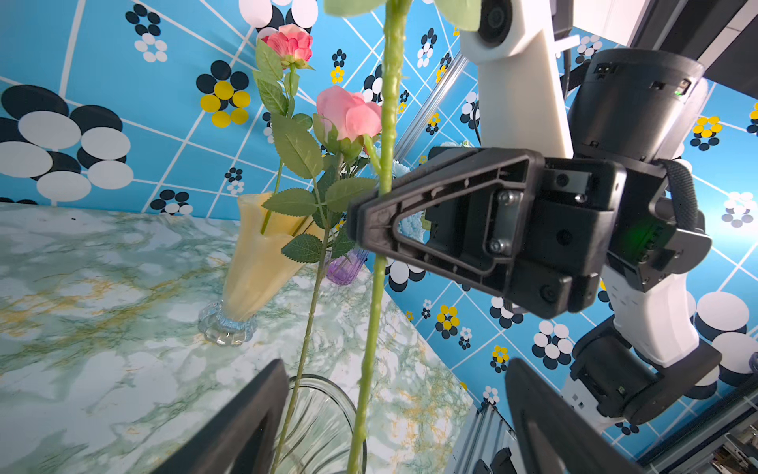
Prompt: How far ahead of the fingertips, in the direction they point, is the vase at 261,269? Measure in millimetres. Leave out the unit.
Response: 251

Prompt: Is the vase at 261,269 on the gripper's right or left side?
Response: left

